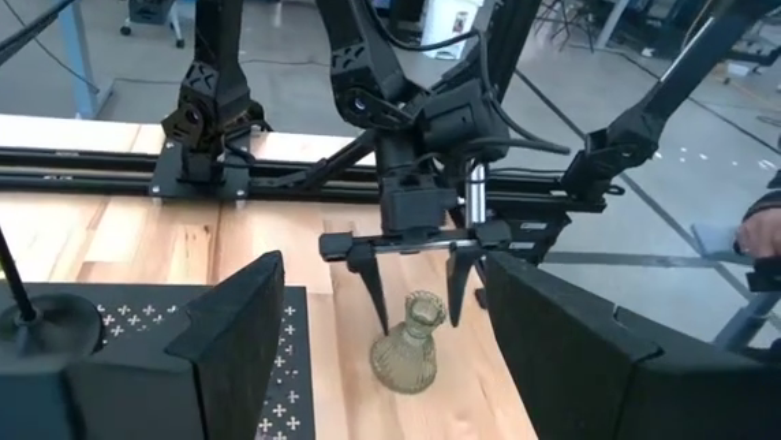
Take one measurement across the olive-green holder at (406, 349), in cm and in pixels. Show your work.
True size ≈ 5.7 cm
Edges: (379, 336), (434, 345)
Size in the image = √((434 - 379)² + (345 - 336)²) = 56 px
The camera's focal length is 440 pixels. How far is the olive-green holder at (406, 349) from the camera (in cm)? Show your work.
Distance from the camera = focal length × true size / size in the image = 440 × 5.7 / 56 = 44.8 cm
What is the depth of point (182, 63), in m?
2.852
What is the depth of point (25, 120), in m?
0.667
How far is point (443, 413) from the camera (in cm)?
42.0
